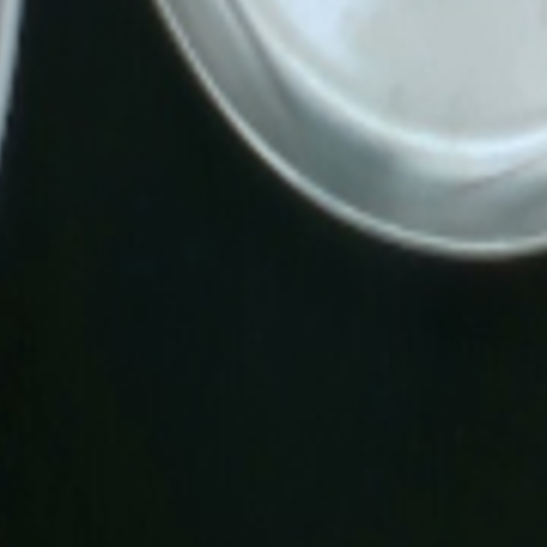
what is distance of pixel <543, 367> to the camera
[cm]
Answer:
About 32 cm
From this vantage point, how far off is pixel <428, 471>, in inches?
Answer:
About 12 in
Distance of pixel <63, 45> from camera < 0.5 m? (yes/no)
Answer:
Yes
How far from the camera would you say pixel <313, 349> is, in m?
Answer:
About 0.32 m
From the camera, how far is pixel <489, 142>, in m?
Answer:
About 0.32 m
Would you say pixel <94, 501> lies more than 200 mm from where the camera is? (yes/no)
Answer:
Yes
